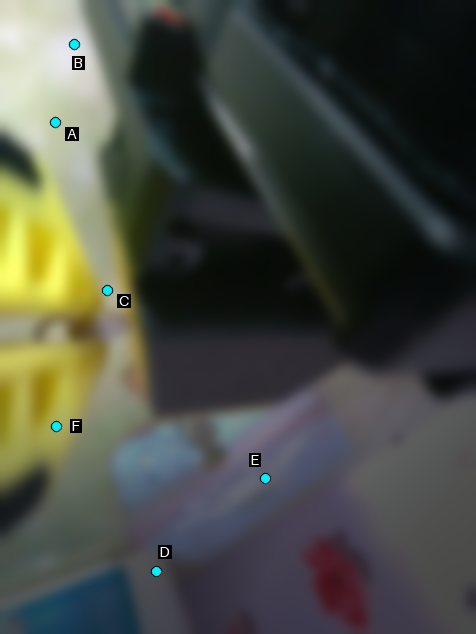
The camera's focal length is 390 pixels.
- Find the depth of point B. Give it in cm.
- 15.2 centimetres
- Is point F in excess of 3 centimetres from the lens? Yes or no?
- yes
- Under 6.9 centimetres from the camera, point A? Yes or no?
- no
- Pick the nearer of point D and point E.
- point E
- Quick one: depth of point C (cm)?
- 22.7 centimetres
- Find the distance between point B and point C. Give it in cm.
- 12.0 centimetres
